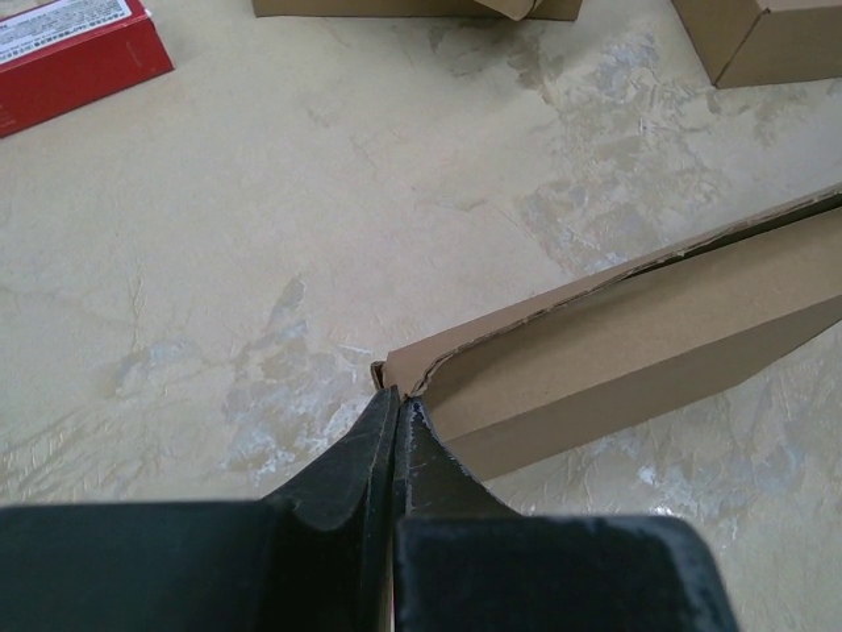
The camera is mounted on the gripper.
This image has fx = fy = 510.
**Question:** Is the horizontal gap from the box at (665, 329) to the left edge bigger than half the image width?
**Answer:** Yes.

**Question:** If a grasp were aimed at the exact centre of this view, on which side of the white label at (28, 32) would the gripper close, right or left?
**Answer:** Right.

**Question:** With the gripper at the image centre, which of its sides is less likely to bump the white label at (28, 32), left or right?
**Answer:** Right.

**Question:** If I poke the box at (665, 329) on its left side, will it slide toward the centre of the photo?
**Answer:** No.

